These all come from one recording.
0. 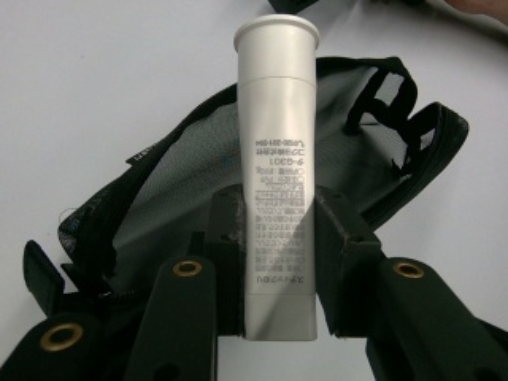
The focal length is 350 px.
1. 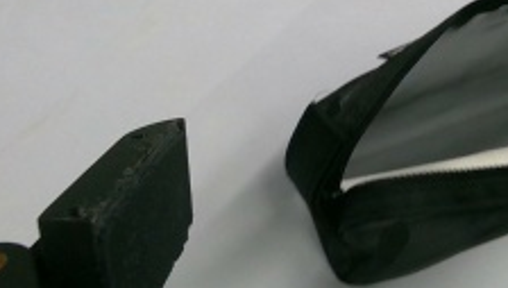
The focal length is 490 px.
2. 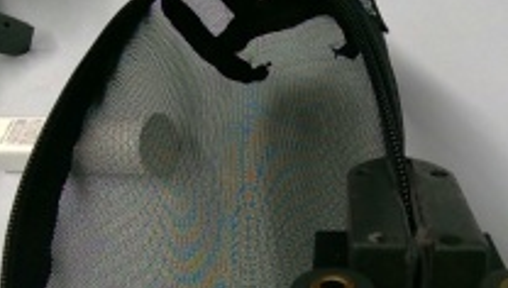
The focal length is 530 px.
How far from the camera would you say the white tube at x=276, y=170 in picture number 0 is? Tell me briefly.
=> Roughly 0.097m from the viewpoint.
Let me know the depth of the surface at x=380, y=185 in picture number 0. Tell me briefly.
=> Estimated at 0.232m.
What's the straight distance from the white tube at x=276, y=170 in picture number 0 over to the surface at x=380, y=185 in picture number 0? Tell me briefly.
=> Straight line: 0.156m.
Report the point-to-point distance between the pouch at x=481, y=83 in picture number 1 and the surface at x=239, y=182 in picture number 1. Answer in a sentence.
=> It's about 0.132m.
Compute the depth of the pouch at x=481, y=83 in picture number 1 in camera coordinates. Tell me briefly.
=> Looks like 0.238m.
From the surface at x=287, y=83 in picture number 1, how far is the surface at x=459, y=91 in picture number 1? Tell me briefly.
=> Around 0.091m.
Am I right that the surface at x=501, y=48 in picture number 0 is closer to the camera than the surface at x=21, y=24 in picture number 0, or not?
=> No.
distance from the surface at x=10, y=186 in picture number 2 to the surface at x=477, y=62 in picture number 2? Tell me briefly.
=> Roughly 0.217m in a straight line.
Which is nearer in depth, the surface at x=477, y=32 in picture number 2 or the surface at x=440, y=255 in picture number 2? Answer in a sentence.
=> The closer one is the surface at x=440, y=255 in picture number 2.
